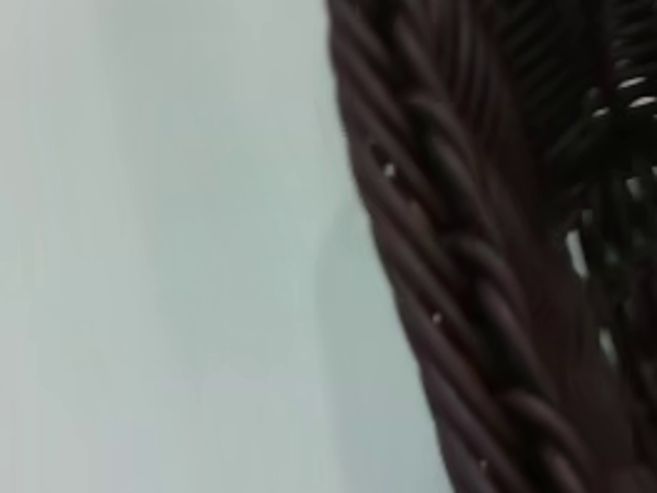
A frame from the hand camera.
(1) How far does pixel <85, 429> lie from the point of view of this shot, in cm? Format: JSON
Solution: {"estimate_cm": 49}
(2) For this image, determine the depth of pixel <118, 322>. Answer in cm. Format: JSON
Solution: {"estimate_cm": 50}
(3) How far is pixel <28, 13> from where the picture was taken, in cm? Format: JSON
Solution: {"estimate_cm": 56}
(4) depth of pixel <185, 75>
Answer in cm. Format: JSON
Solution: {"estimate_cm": 52}
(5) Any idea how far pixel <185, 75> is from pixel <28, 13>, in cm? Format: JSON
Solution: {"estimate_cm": 8}
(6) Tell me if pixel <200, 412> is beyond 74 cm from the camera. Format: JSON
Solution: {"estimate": false}
